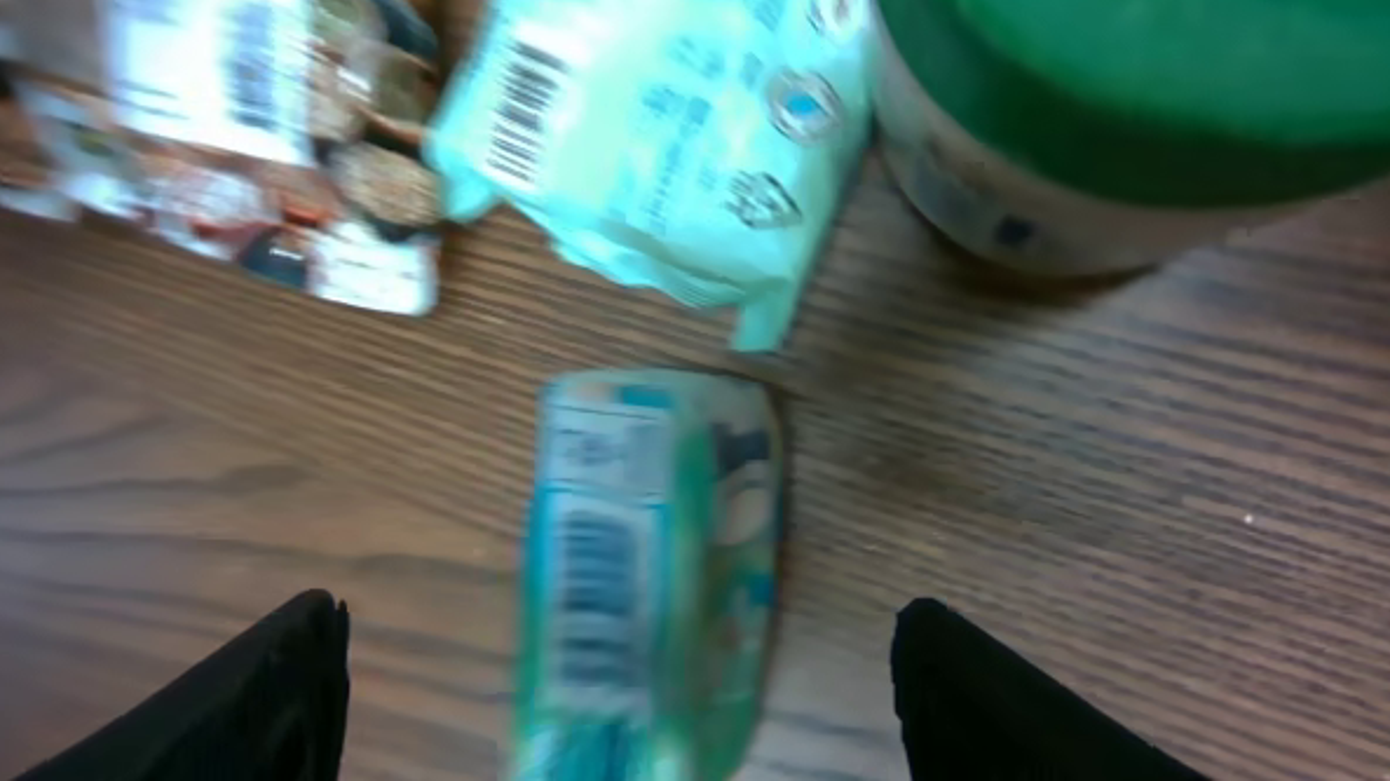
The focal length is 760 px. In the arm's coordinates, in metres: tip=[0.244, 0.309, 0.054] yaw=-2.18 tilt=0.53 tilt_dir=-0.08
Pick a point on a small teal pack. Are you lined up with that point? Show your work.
Small teal pack: pixel (648, 571)
Spot straight below the gripper: (655, 616)
Gap right in the picture ≈ -0.002 m
Gap up in the picture ≈ 0.006 m
Picture right, in the arm's axes = (cos(yaw), sin(yaw)) = (cos(-2.18), sin(-2.18)) = (-0.572, -0.820)
Picture up, in the arm's axes = (-sin(yaw), cos(yaw)) = (0.820, -0.572)
Move = gap right * picture right + gap up * picture up = -0.002 * (-0.572, -0.820) + 0.006 * (0.820, -0.572) = (0.006, -0.002) m
Target = tip + move = (0.244, 0.309) + (0.006, -0.002) = (0.250, 0.307) m
Length of the move = sqrt(0.006^2 + (-0.002)^2) = 0.006 m
Lined up (within 0.02 m)? 0.006 < 0.02, so yes
